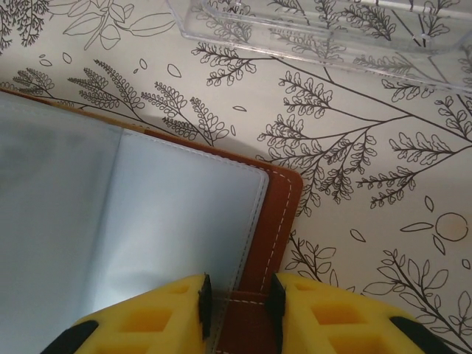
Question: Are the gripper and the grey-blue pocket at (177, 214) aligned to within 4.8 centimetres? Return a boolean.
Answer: True

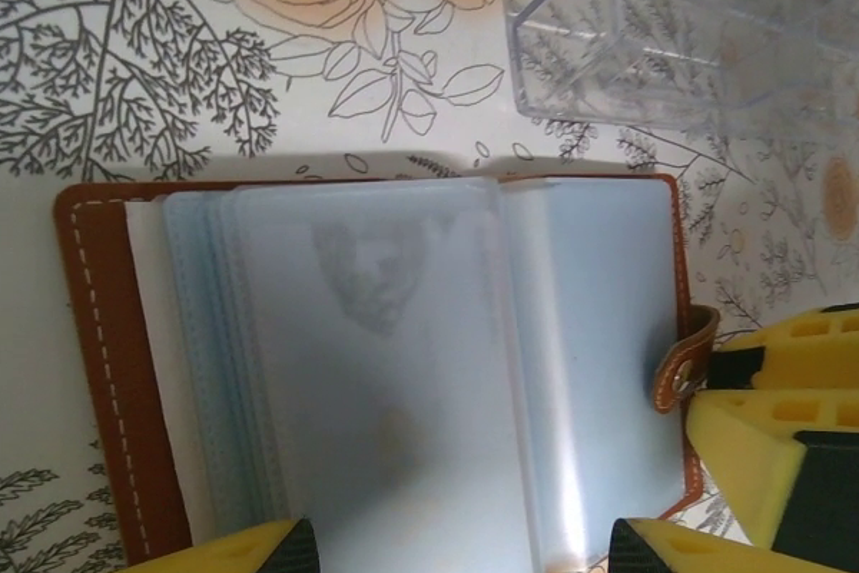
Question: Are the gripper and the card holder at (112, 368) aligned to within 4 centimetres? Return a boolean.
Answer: False

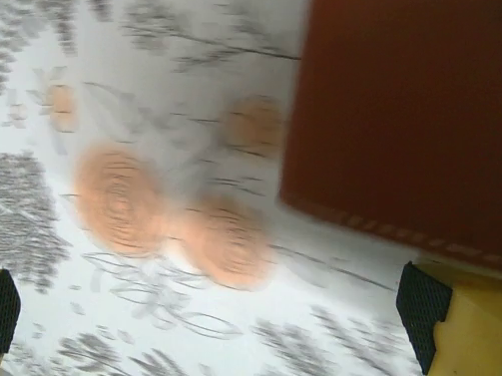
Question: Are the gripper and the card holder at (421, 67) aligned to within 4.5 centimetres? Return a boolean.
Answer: False

